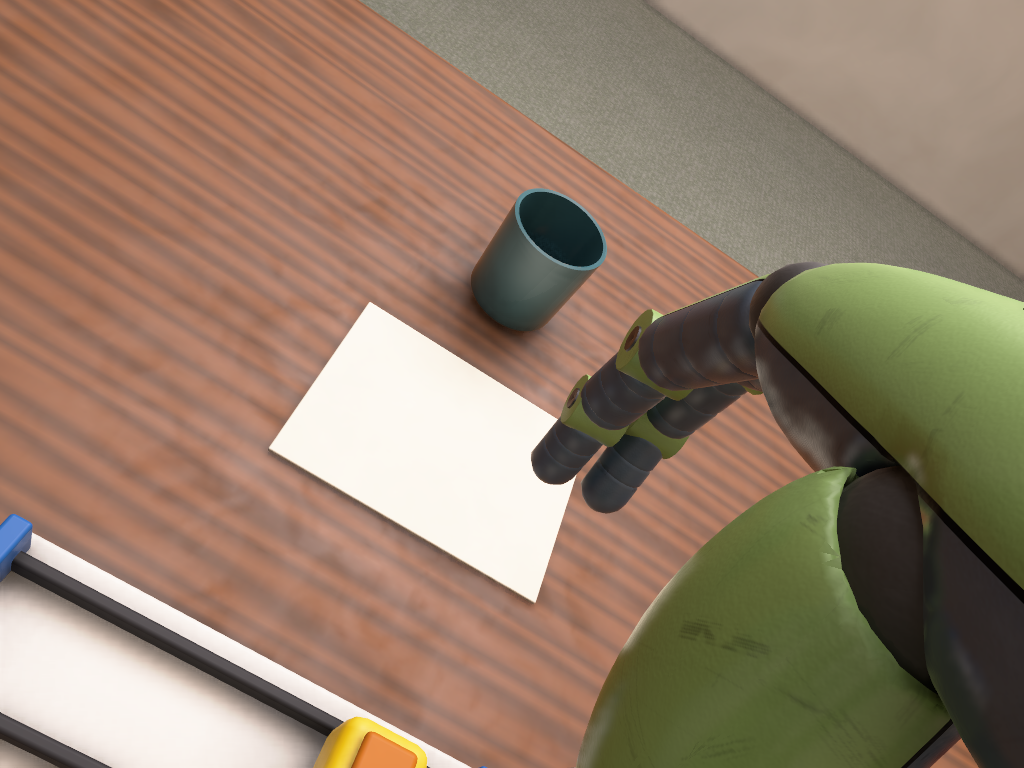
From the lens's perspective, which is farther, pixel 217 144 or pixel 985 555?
pixel 217 144

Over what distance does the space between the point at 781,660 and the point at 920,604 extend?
0.013 metres

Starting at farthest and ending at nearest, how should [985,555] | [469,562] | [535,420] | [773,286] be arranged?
[535,420]
[469,562]
[773,286]
[985,555]

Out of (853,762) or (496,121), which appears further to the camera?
(496,121)

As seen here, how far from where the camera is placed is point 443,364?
517 mm

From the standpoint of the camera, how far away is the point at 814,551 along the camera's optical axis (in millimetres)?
76

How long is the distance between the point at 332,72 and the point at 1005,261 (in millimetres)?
3394

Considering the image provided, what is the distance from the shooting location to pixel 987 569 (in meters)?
0.062

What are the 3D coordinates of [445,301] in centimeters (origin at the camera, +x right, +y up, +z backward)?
(-4.5, 5.6, -55.3)

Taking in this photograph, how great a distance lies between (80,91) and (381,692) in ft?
1.324

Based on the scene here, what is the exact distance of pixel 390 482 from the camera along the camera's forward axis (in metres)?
0.452

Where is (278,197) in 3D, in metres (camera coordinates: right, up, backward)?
(-0.153, 0.122, -0.532)

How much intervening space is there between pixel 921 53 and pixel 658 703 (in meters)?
3.328

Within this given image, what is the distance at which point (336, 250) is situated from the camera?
20.90 inches

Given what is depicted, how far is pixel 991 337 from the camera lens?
8.0 cm

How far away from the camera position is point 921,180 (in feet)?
10.311

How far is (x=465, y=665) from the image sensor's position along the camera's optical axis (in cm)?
41.8

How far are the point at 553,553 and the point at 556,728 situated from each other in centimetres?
9.9

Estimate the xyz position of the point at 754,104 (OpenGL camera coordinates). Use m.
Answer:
(0.888, 1.024, -2.966)

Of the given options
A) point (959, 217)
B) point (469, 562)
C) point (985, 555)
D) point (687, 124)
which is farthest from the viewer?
point (959, 217)

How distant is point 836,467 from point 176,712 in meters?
0.331

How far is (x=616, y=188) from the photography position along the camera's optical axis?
28.85 inches

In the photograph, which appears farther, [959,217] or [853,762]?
[959,217]
